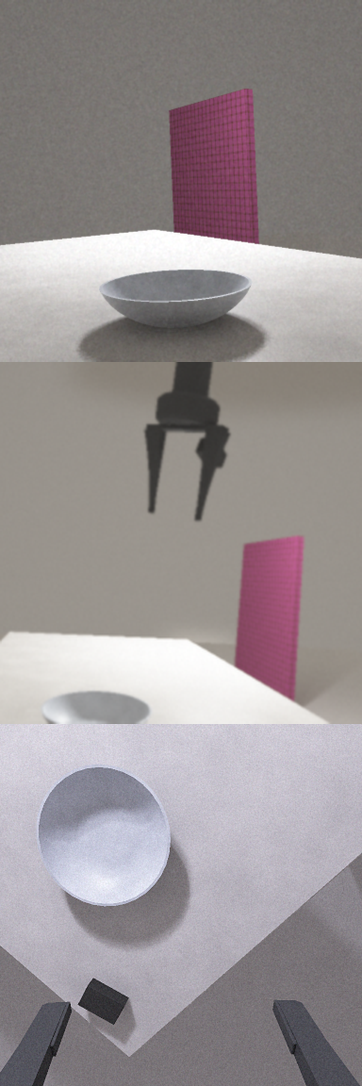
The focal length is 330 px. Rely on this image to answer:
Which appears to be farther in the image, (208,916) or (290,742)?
(208,916)

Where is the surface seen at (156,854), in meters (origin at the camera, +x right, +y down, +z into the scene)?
(-0.027, -0.056, 0.368)

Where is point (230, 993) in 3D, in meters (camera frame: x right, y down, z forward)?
(0.165, 0.294, 1.112)

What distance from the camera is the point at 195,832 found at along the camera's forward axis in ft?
1.228

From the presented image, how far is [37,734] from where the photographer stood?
0.364m

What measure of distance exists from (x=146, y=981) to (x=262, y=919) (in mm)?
168

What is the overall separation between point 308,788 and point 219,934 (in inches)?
7.37

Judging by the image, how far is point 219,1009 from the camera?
1.133m

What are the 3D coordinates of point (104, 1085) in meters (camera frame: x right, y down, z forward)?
(-0.295, 0.701, 1.273)

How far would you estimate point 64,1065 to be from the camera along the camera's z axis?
1270 millimetres

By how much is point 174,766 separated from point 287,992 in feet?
3.019

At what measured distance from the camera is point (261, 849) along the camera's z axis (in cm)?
37.2

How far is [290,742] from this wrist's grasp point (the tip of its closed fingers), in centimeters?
33.1

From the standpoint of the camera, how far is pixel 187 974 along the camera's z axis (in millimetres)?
422

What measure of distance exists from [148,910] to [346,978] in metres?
0.885

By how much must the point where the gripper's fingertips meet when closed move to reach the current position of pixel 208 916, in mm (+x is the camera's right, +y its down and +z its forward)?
(36, -16, 299)

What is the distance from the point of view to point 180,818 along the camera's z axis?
372 millimetres

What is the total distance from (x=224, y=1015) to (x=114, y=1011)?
2.585 ft

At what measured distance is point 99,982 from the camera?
0.434 meters

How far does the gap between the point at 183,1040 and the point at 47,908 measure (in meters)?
0.918

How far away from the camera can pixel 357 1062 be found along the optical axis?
112.9 cm
